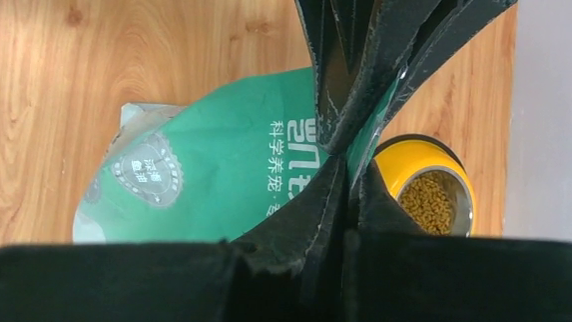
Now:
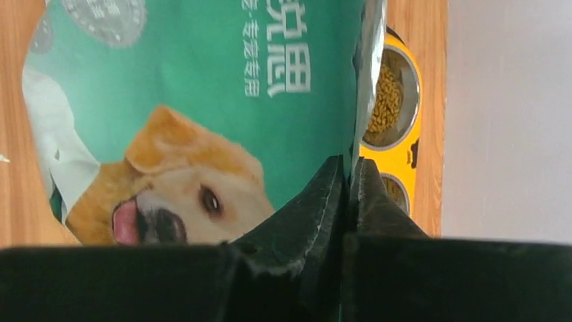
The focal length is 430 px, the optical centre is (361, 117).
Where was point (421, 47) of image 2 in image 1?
[479, 165]
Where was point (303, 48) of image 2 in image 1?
hidden
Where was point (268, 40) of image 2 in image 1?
hidden
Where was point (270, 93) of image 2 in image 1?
hidden
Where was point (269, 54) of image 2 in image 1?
hidden
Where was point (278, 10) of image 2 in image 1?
hidden
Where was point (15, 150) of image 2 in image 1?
hidden
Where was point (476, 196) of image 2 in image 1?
out of view
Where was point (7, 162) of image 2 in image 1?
hidden
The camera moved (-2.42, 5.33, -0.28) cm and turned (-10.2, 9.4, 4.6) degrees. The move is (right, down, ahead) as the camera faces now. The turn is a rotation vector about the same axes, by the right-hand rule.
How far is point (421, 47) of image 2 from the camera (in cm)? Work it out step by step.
Same point in image 1: (479, 165)
Lens distortion: small
Without the rotation = (479, 165) rotated by (10.2, -9.4, -4.6) degrees = (406, 81)
Parallax in y = 81 - 47 = 34 px
Pixels from centre = 81 - 117 = -36 px
Depth = (focal length * move down - pixels from centre * move ahead) / parallax = (430 * 5.33 - (-36) * (-0.28)) / 34 = (2291.9 - 10.08) / 34 = 2281.82 / 34 = 67.1 cm
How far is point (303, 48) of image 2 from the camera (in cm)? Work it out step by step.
Same point in image 1: hidden, so can't triangulate
Estimated depth: about 15.4 cm
